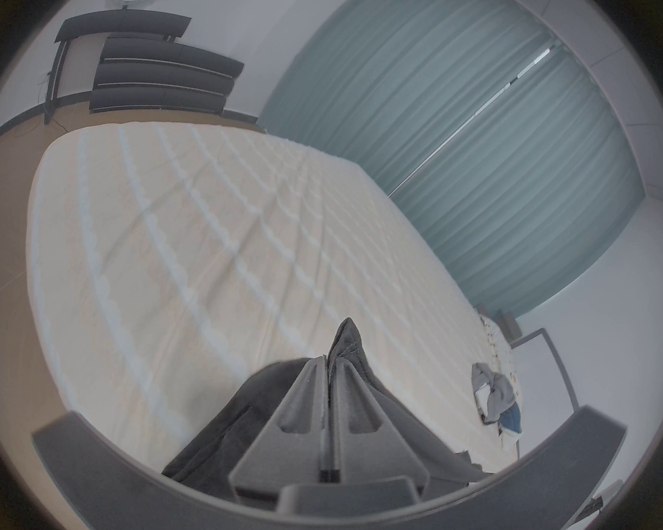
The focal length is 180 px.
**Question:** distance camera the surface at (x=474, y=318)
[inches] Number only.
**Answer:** 40.1

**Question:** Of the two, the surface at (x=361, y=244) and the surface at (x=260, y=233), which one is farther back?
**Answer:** surface at (x=361, y=244)

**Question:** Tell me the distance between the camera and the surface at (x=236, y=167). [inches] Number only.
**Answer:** 12.7

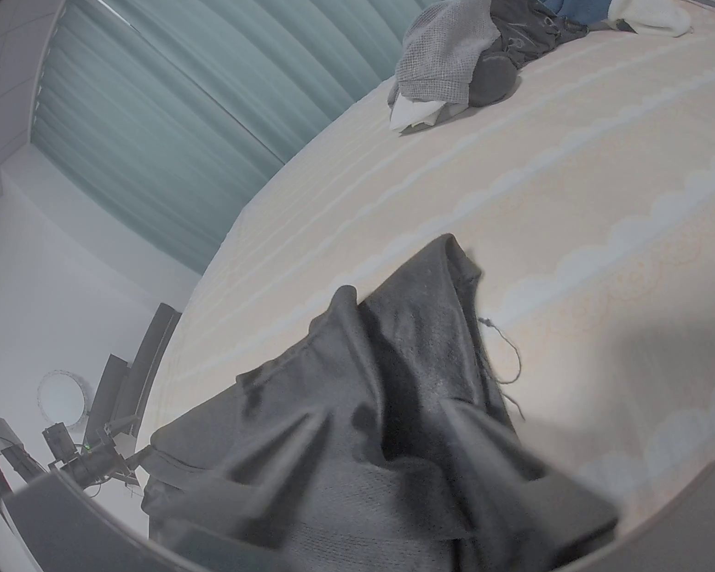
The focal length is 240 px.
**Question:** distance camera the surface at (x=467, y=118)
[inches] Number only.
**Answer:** 7.7

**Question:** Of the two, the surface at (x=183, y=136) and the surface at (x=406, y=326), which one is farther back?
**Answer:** surface at (x=183, y=136)

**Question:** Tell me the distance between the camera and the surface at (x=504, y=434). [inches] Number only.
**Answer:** 2.8

